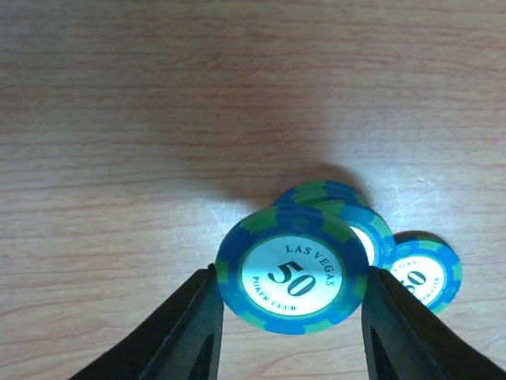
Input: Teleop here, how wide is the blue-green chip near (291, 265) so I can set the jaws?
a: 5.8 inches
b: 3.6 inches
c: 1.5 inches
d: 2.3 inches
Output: c
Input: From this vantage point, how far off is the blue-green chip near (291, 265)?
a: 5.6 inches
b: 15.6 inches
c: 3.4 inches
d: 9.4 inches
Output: c
